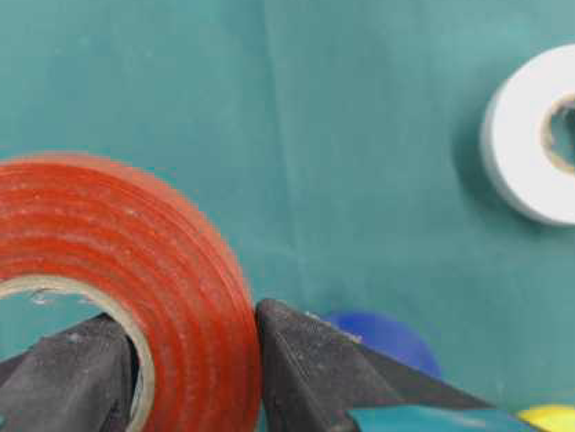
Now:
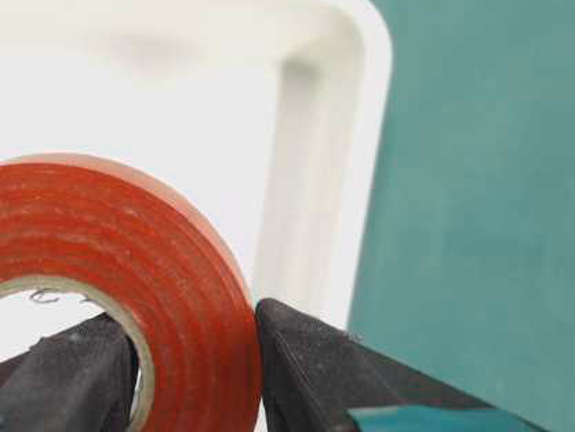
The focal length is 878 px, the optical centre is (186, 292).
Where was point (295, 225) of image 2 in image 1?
out of view
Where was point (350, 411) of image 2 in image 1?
on the gripper
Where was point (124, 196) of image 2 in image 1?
moved
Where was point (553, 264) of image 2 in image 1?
hidden
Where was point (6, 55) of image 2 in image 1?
out of view
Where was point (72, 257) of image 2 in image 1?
moved
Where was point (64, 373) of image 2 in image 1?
on the gripper
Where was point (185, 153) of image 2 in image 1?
out of view
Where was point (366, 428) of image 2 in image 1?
on the gripper
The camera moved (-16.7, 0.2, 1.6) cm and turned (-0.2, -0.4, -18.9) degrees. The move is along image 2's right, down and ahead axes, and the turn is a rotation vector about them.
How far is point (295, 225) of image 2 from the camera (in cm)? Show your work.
Match in image 1: out of view, so can't triangulate
Estimated depth ~ 39.7 cm
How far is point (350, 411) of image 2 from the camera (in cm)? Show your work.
Match in image 1: it moves with the camera, so can't triangulate
Estimated depth ~ 10.4 cm
